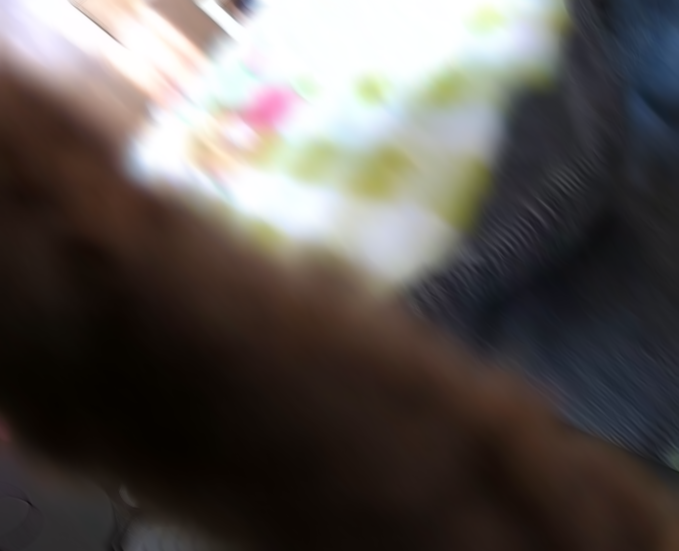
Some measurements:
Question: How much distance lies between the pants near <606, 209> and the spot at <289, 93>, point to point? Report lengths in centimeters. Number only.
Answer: 49.8

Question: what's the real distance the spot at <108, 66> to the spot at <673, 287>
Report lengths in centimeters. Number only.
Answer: 226.9

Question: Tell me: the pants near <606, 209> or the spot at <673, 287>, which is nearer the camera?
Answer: spot at <673, 287>

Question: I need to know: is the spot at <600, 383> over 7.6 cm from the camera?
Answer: Yes

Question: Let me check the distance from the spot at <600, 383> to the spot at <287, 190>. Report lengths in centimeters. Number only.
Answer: 37.1

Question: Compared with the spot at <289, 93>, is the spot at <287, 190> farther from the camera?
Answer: No

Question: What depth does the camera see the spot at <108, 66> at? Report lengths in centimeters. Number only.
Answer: 180.2

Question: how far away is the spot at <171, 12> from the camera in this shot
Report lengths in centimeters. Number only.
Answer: 187.3

